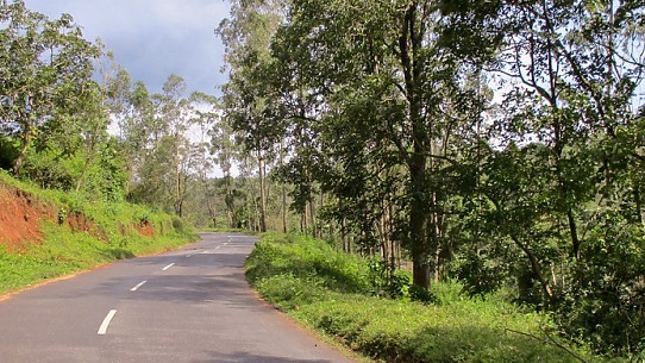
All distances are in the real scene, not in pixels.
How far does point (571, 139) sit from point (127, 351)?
7.91m

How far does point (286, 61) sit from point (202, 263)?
1077 cm

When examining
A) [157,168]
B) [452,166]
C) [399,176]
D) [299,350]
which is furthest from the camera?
[157,168]

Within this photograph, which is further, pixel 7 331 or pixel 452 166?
pixel 452 166

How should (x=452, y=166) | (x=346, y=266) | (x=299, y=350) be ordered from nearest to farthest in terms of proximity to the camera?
(x=299, y=350), (x=452, y=166), (x=346, y=266)

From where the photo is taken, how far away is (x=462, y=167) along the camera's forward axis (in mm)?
12887

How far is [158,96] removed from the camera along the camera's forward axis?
191 ft

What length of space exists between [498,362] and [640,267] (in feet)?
11.6

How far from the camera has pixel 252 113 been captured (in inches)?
853

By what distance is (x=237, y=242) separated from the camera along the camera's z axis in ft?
152

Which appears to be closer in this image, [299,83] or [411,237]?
[411,237]

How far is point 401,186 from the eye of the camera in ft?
57.5

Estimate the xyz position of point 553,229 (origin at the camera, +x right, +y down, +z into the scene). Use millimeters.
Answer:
(4470, 921, 11449)

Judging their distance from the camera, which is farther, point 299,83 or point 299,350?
point 299,83

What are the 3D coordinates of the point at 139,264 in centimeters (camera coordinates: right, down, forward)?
(-762, 347, 2379)

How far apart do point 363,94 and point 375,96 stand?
0.28 meters

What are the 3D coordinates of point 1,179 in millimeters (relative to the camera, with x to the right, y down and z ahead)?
(-11804, -89, 20750)

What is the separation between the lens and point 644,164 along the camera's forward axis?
360 inches

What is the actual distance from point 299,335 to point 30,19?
1853 centimetres

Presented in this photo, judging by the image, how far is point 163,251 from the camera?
115ft

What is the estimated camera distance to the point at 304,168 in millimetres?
17899

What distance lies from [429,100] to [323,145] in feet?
13.4

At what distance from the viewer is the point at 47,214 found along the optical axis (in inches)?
935
